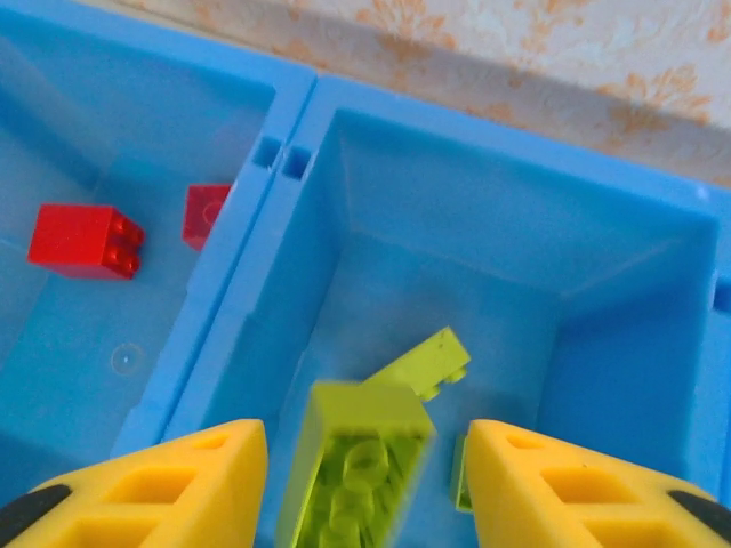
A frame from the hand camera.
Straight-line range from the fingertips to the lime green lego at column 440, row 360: 120 millimetres.
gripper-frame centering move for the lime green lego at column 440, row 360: 35 millimetres to the right, then 54 millimetres down.
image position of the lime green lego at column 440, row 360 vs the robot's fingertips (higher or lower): Higher.
